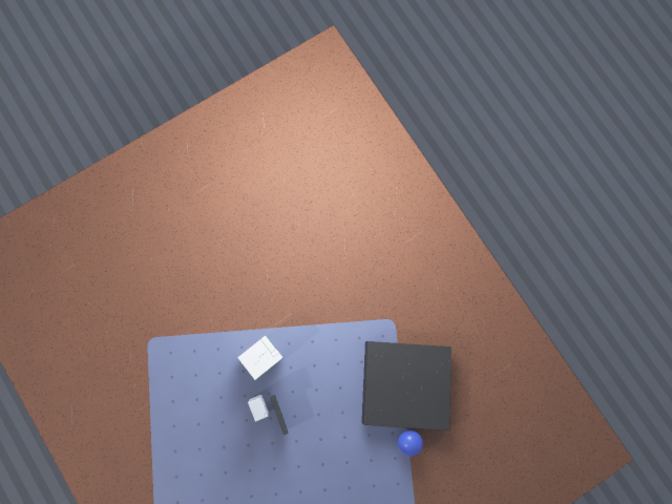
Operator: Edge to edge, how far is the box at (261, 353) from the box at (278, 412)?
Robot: 1.6 inches.
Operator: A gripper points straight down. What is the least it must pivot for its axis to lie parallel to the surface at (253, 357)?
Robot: 90°.
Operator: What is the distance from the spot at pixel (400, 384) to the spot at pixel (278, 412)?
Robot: 8.7 inches.
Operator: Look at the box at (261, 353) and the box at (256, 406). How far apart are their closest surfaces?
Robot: 1.2 inches.
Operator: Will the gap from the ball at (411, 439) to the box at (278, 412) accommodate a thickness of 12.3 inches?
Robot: No.
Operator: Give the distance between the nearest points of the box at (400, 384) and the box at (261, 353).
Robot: 5.9 inches.
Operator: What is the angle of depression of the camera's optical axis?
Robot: 79°.
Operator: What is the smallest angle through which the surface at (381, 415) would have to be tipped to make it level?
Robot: 0°.
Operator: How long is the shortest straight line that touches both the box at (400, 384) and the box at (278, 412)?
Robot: 5.3 inches.
